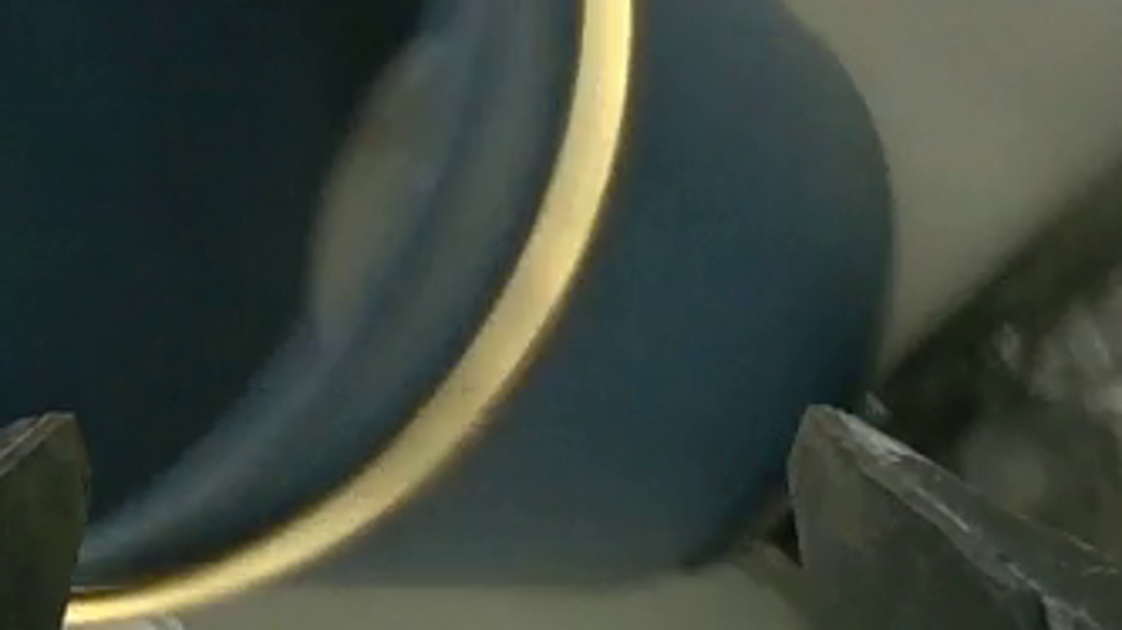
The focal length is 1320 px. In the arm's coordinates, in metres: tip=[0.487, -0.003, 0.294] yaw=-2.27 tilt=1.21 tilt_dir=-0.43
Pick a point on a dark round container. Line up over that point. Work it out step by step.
Dark round container: at (240, 79)
Spot straight below the gripper: (1013, 551)
Error right in the image ≈ -0.193 m
Error up in the image ≈ 0.150 m
Image right, in the arm's axes = (cos(yaw), sin(yaw)) = (cos(-2.27), sin(-2.27)) = (-0.644, -0.765)
Image up, in the arm's axes = (-sin(yaw), cos(yaw)) = (0.765, -0.644)
Move = error right * image right + error up * image up = -0.193 * (-0.644, -0.765) + 0.150 * (0.765, -0.644) = (0.239, 0.051) m
Target = tip + move = (0.487, -0.003) + (0.239, 0.051) = (0.726, 0.048) m
Length of the move = sqrt(0.239^2 + 0.051^2) = 0.244 m
Lined up before the move (within 0.02 m)? 0.244 >= 0.02, so no
